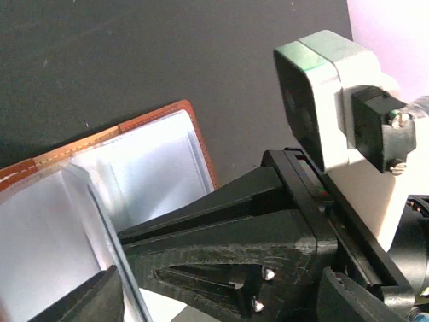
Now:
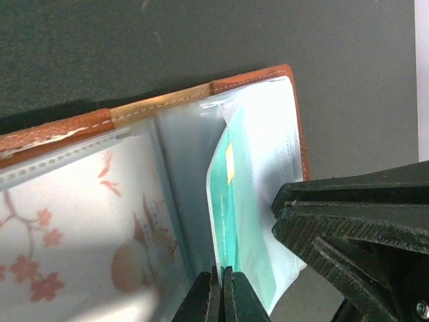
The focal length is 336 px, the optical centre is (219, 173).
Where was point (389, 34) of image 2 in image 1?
[314, 27]
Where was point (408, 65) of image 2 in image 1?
hidden
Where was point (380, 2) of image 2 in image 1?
[299, 1]
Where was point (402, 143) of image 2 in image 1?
hidden
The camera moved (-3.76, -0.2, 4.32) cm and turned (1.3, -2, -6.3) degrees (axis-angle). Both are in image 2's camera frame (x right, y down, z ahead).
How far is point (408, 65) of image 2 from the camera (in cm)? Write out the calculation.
In image 1: hidden, so can't triangulate
Estimated depth ≈ 46.3 cm
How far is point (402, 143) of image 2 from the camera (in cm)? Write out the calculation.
In image 1: hidden, so can't triangulate
Estimated depth ≈ 42.2 cm
